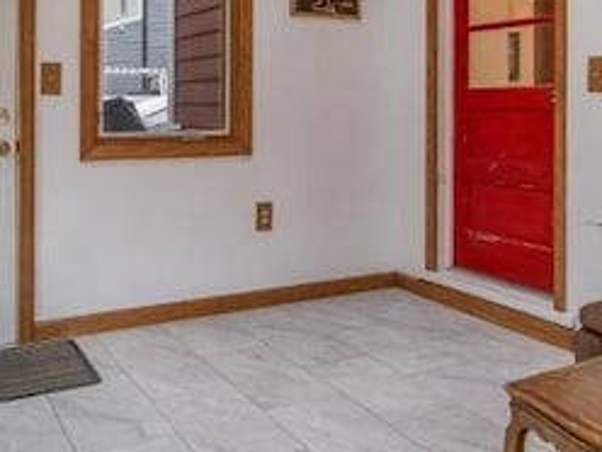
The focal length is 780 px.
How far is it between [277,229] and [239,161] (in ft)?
1.35

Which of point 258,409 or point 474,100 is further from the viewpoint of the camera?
point 474,100

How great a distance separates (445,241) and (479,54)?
99 centimetres

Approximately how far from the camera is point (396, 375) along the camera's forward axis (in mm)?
3020

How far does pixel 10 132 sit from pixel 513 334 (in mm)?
2337

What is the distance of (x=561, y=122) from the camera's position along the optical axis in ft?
10.6

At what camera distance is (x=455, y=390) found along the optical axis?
9.39ft

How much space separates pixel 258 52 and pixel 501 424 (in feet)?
7.07

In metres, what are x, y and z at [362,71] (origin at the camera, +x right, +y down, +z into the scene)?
(0.34, -0.84, 4.16)

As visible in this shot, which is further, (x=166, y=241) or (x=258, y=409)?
(x=166, y=241)

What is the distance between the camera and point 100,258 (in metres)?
3.62

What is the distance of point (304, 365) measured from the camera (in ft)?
10.3

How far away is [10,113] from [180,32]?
921 millimetres

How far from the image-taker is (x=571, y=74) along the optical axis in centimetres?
315

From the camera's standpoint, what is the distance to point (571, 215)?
3231mm

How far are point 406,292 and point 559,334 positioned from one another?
109 centimetres

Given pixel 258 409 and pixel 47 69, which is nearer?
pixel 258 409

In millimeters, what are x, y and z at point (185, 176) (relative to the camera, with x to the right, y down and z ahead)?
(-543, -247, 3768)

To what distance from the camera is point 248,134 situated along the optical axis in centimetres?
389

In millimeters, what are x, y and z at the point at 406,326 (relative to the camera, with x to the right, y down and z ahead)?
(489, 450, 3641)

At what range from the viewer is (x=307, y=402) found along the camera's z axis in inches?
109
